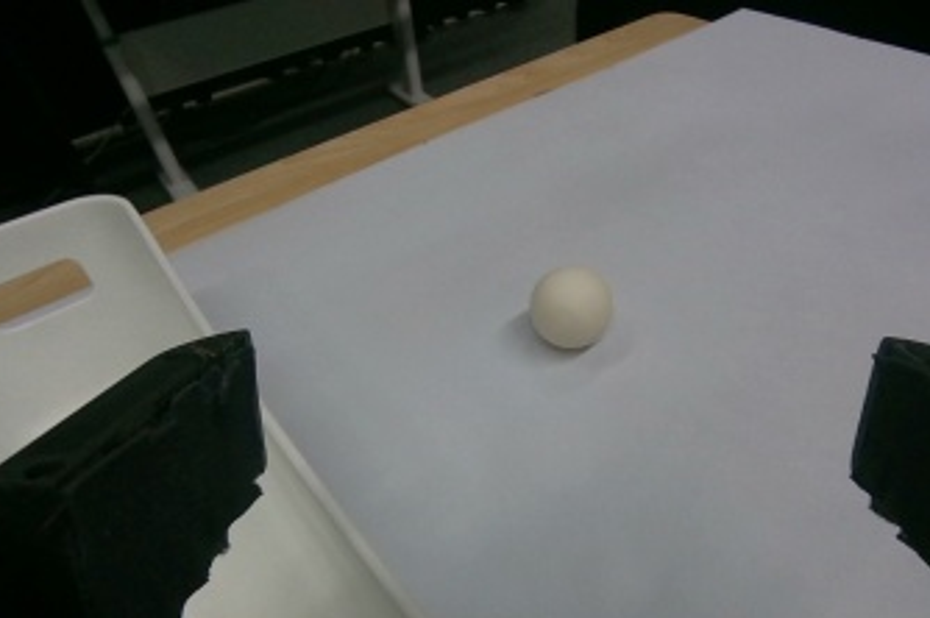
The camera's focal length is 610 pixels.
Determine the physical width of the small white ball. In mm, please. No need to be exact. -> Looks like 40 mm.
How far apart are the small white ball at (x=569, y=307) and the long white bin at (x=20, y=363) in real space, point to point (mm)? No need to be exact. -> I'd say 243 mm.
